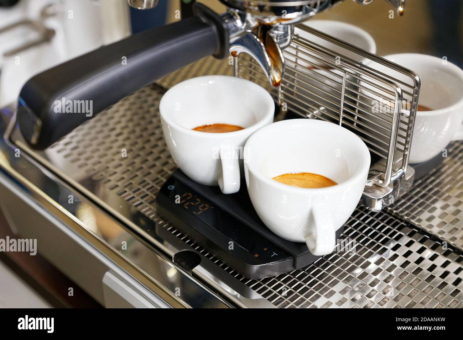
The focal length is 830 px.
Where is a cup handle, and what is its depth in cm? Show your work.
Position in the image: (321, 232)
Edge pixels: (319, 207), (321, 255)
Size in pixels = sqrt((321 - 319)**2 + (255 - 207)**2) = 48 px
Physical size ~ 2.6 cm
Distance from the camera = focal length * physical size / size in pixels = 830 * 2.6 / 48 = 45.0 cm
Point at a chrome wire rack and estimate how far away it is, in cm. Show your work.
Position in the image: (351, 102)
Edge pixels: (290, 46), (413, 170)
Size in pixels = sqrt((413 - 290)**2 + (170 - 46)**2) = 175 px
Physical size ~ 10.9 cm
Distance from the camera = focal length * physical size / size in pixels = 830 * 10.9 / 175 = 51.7 cm
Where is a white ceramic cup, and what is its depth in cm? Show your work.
Position in the image: (307, 158)
Edge pixels: (292, 119), (322, 254)
Size in pixels = sqrt((322 - 292)**2 + (254 - 119)**2) = 138 px
Physical size ~ 8.0 cm
Distance from the camera = focal length * physical size / size in pixels = 830 * 8.0 / 138 = 48.1 cm
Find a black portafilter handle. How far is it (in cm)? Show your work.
Position in the image: (113, 75)
Edge pixels: (19, 121), (222, 21)
Size in pixels = sqrt((222 - 19)**2 + (121 - 21)**2) = 226 px
Physical size ~ 11.3 cm
Distance from the camera = focal length * physical size / size in pixels = 830 * 11.3 / 226 = 41.5 cm
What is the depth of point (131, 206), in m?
0.550
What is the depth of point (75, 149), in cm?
60.4
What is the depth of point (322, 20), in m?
0.539
